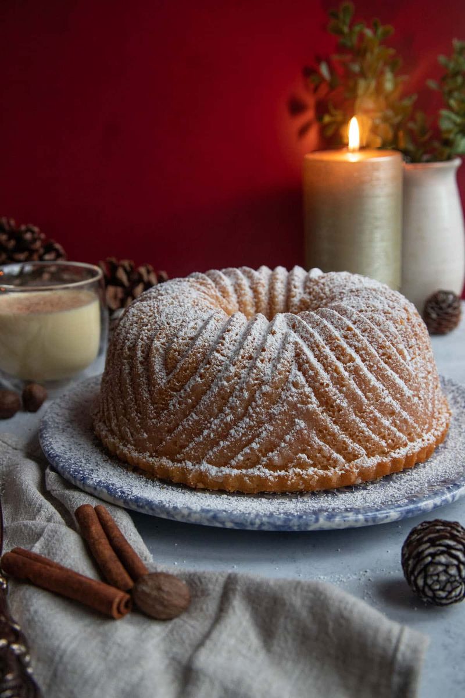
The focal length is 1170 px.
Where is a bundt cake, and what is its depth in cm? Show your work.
Pixel: (269, 381)
Endpoints: (102, 381), (437, 381)
Span in pixels = 437 - 102 = 335 px
Real span ≈ 19.8 cm
Distance from the camera = focal length * real span / span in pixels = 1170 * 19.8 / 335 = 69.2 cm
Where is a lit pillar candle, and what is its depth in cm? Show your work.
Pixel: (353, 210)
Endpoints: (350, 121), (364, 275)
Span in pixels = sqrt((364 - 350)^2 + (275 - 121)^2) = 155 px
Real span ≈ 13.5 cm
Distance from the camera = focal length * real span / span in pixels = 1170 * 13.5 / 155 = 101.9 cm
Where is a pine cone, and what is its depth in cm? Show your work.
Pixel: (127, 280)
Endpoints: (105, 285), (166, 273)
Span in pixels = sqrt((166 - 105)^2 + (285 - 273)^2) = 62 px
Real span ≈ 5.6 cm
Distance from the camera = focal length * real span / span in pixels = 1170 * 5.6 / 62 = 105.7 cm
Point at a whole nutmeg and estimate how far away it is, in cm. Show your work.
Pixel: (161, 595)
Endpoints: (132, 589), (189, 601)
Span in pixels = sqrt((189 - 132)^2 + (601 - 589)^2) = 58 px
Real span ≈ 2.9 cm
Distance from the camera = focal length * real span / span in pixels = 1170 * 2.9 / 58 = 58.5 cm
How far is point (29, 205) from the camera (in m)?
1.123
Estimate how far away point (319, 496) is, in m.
0.665
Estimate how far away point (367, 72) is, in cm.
108.6
